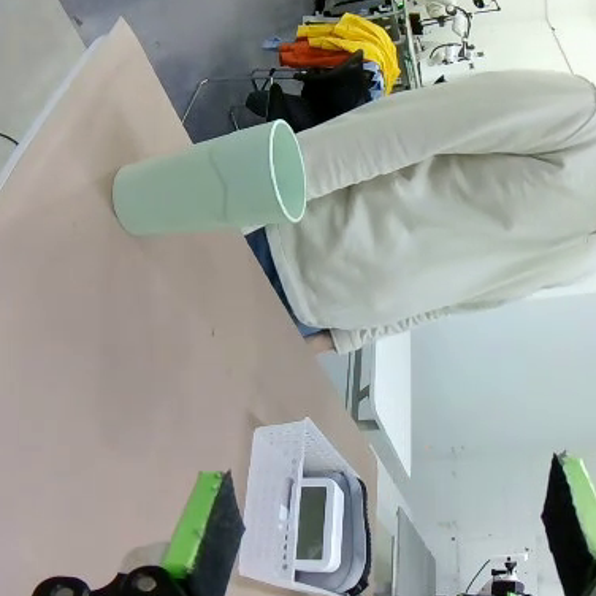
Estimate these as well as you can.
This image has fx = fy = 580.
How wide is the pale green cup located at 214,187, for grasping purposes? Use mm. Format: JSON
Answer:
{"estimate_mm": 74}
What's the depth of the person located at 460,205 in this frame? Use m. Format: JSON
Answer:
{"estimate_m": 0.868}
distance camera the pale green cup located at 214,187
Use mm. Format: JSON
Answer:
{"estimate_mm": 446}
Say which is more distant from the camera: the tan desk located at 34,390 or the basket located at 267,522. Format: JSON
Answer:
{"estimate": "basket"}
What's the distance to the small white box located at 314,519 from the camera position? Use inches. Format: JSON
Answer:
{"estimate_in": 30.7}
